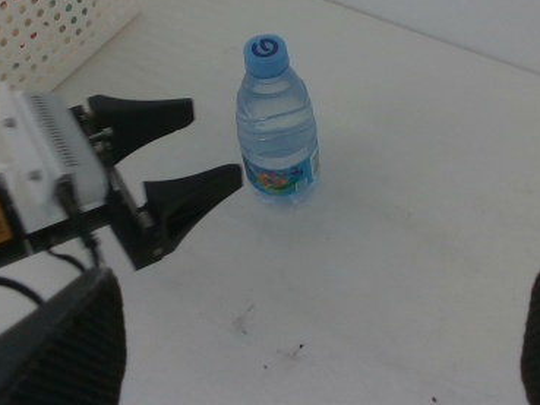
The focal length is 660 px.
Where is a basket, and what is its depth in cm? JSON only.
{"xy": [19, 40], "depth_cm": 61.1}
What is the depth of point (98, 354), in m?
0.104
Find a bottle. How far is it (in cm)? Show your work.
Position in the image: (277, 129)
Edges: (238, 124), (312, 115)
Size in pixels = √((312 − 238)² + (124 − 115)²) = 75 px
Physical size ≈ 5.8 cm
Distance = focal length × physical size / size in pixels = 660 × 5.8 / 75 = 51.0 cm
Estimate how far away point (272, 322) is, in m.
0.517
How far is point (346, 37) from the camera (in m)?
0.720
